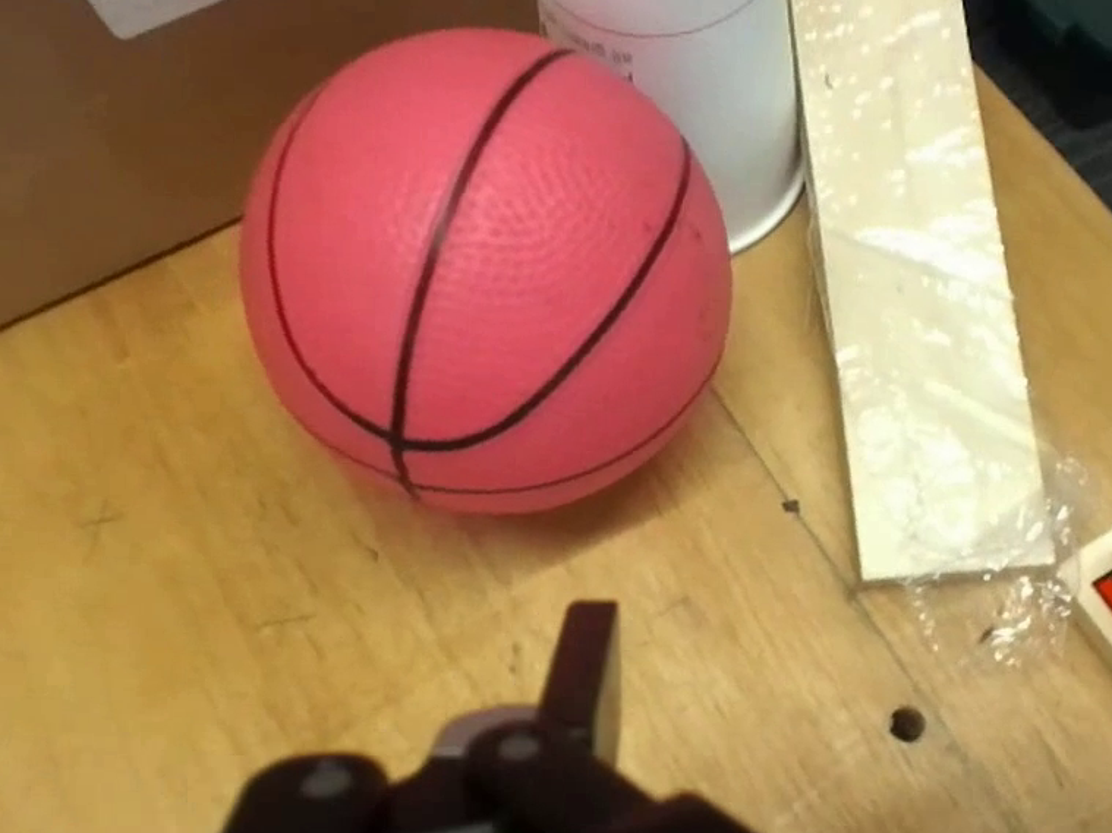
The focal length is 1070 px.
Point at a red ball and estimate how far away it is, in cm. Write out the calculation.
Position in the image: (482, 274)
Endpoints: (274, 136), (695, 399)
Span in the image = √((695 - 274)² + (399 - 136)²) = 496 px
Actual span ≈ 11.1 cm
Distance from the camera = focal length · actual span / span in the image = 1070 · 11.1 / 496 = 23.9 cm
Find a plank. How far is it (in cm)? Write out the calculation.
Position in the image: (916, 297)
Endpoints: (826, 277), (1004, 251)
Span in the image = √((1004 - 826)² + (277 - 251)²) = 180 px
Actual span ≈ 5.3 cm
Distance from the camera = focal length · actual span / span in the image = 1070 · 5.3 / 180 = 31.5 cm
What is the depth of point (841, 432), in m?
0.310
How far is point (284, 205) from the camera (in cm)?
22.7
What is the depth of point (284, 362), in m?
0.240
